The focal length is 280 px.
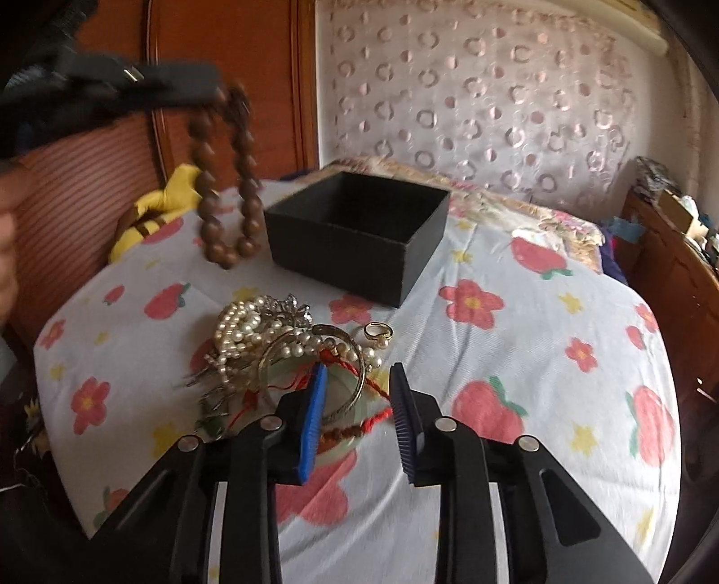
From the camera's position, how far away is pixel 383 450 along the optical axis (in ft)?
0.431

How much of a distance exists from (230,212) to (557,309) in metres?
0.417

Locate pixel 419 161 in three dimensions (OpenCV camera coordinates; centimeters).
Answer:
(46.0, -105.8, 185.1)

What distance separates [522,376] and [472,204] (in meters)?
1.045

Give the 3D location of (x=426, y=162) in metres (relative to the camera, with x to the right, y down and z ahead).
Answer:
(0.507, -1.047, 1.830)

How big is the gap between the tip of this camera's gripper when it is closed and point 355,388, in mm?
31

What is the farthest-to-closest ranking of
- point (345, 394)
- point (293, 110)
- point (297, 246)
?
1. point (293, 110)
2. point (297, 246)
3. point (345, 394)

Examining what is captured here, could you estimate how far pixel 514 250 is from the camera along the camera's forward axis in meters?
0.272

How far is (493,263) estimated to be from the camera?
25.5 centimetres

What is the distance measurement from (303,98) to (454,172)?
1224 millimetres

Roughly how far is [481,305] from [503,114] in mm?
1898

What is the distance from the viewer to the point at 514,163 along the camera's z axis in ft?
4.982

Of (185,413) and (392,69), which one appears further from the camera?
(392,69)

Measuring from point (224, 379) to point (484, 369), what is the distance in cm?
16.7

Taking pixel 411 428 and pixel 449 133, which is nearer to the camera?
pixel 411 428

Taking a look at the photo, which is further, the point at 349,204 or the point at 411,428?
the point at 349,204

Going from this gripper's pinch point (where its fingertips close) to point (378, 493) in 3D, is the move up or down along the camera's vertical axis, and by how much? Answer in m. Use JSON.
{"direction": "down", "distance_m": 0.058}

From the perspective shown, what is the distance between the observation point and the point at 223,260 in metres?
0.131

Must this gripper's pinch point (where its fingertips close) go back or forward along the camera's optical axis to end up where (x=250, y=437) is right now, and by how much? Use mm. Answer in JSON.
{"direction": "back", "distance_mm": 63}

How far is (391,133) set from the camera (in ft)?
5.880

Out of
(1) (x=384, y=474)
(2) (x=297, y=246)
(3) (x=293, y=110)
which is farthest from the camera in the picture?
(3) (x=293, y=110)

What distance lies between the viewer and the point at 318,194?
0.883ft

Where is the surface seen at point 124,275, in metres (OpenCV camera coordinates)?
(-0.289, -0.034, 0.251)

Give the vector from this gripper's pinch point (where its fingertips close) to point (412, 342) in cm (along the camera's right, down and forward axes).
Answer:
(3.6, -0.9, 5.6)

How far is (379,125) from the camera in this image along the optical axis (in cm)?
178.4

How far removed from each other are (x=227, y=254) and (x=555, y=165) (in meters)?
2.092

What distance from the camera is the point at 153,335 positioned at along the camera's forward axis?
18.6 centimetres
